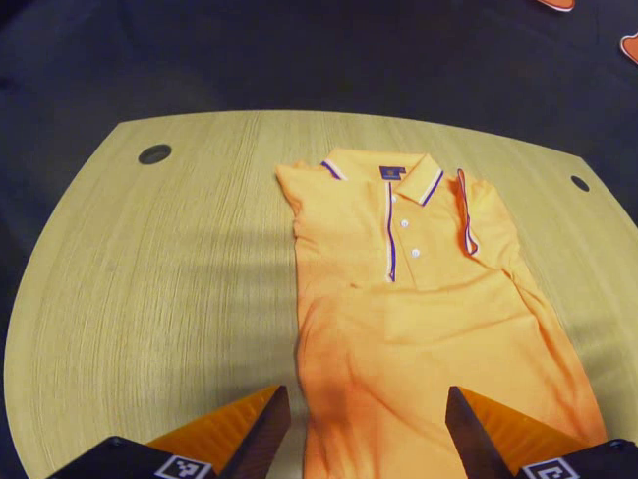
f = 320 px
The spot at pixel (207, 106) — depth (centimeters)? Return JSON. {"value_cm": 53.2}
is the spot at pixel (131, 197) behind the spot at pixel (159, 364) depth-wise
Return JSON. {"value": true}
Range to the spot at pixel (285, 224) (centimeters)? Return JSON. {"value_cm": 36.4}
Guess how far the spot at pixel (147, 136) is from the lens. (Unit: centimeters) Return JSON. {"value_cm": 48.4}
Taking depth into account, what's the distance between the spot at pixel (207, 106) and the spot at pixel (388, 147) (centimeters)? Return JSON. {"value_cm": 35.3}
